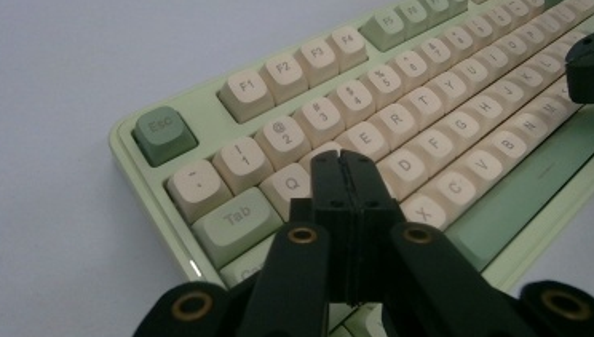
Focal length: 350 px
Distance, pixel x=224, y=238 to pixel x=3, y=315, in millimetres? 87 millimetres
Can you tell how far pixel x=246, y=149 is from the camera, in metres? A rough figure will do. 0.13 metres
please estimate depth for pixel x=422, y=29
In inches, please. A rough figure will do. 7 inches
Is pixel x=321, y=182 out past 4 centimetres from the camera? yep
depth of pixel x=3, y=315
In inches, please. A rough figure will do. 5 inches
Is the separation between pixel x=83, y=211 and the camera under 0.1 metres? nope
